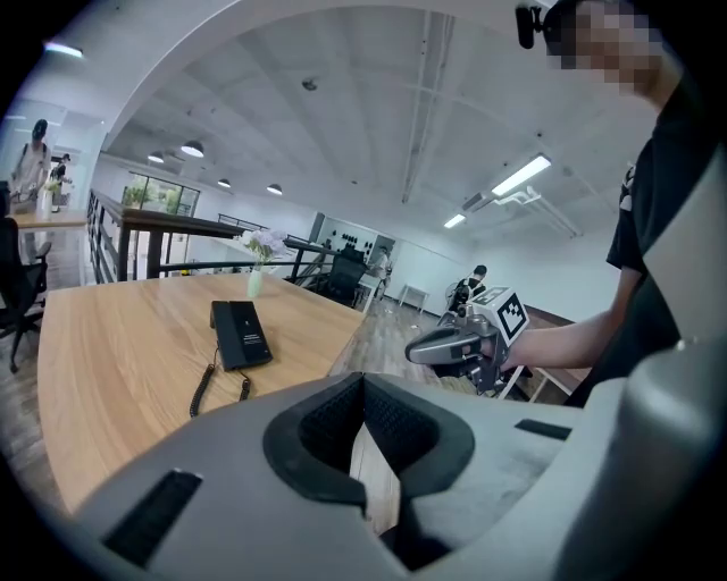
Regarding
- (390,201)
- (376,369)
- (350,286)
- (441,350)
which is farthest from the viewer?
(390,201)

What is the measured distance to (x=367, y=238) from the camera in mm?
5584

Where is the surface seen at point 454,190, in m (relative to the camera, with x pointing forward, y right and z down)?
(3.343, 2.131, -2.326)

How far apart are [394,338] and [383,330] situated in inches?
10.81

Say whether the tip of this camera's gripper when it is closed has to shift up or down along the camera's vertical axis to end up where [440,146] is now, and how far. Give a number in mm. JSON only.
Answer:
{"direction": "up", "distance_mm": 2517}

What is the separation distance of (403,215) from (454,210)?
1597 millimetres

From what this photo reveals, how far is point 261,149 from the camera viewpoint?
353.8cm

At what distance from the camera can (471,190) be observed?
303.4cm

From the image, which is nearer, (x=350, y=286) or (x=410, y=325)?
(x=350, y=286)

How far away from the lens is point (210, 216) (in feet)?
15.880

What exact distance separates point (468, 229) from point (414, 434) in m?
5.903

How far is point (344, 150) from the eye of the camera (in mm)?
3272

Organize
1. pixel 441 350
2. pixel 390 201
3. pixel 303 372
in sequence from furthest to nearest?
pixel 390 201 > pixel 303 372 > pixel 441 350

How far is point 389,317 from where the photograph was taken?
3913 millimetres

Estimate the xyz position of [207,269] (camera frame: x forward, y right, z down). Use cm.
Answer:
(78.5, -89.0, -12.2)

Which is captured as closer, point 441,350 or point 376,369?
point 441,350

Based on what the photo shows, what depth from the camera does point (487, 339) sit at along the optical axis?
0.203m

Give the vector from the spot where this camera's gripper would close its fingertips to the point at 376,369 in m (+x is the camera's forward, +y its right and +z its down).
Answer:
(1.729, 0.152, 0.841)

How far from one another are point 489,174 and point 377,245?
374.7 cm

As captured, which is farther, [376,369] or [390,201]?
[390,201]

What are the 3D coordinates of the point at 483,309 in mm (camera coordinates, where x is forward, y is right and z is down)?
(225, 181, 28)

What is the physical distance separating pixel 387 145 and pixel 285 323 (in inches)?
147.47

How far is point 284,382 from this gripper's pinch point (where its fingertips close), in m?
0.350

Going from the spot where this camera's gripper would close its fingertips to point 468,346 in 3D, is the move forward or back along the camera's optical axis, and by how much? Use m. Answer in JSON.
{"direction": "forward", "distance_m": 0.101}

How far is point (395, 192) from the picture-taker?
4602 mm

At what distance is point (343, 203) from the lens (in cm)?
518.8

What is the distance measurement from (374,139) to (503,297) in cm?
382.1
